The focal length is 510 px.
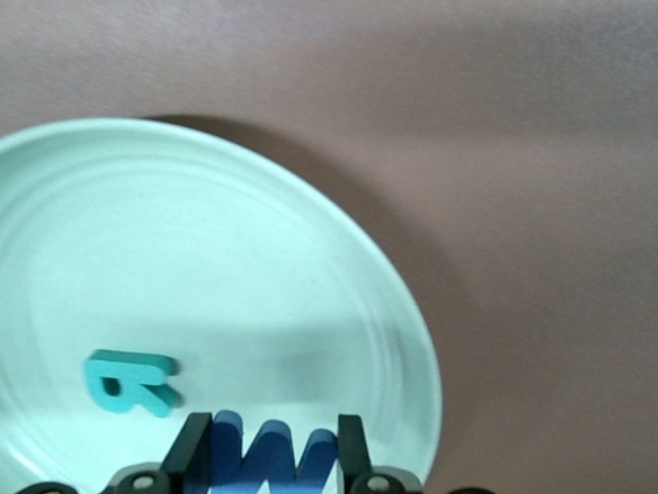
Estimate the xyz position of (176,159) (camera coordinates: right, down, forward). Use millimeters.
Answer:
(-49, -28, 162)

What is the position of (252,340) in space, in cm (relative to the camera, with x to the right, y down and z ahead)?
(-2.9, 3.5, 19.1)

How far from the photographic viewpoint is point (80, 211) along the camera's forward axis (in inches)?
6.97

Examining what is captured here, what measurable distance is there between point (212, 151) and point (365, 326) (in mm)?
81

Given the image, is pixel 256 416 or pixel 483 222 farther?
pixel 256 416

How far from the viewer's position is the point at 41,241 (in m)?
0.18

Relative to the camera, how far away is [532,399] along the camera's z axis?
0.642 feet

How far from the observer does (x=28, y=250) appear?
184mm

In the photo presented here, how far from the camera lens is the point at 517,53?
0.502 ft

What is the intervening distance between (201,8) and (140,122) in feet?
0.14

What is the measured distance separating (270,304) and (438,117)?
0.282 ft

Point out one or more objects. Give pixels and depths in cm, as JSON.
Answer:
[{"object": "mint green plate", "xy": [38, 245], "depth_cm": 18.4}, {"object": "teal letter", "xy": [133, 381], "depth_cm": 19.2}]

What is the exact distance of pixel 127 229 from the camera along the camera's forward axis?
0.18 metres

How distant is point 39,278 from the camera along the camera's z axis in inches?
7.45

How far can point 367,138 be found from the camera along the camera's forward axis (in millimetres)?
165

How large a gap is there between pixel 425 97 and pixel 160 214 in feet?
0.32

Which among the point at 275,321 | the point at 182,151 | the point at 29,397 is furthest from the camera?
the point at 29,397

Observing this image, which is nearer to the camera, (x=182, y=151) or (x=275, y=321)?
(x=182, y=151)
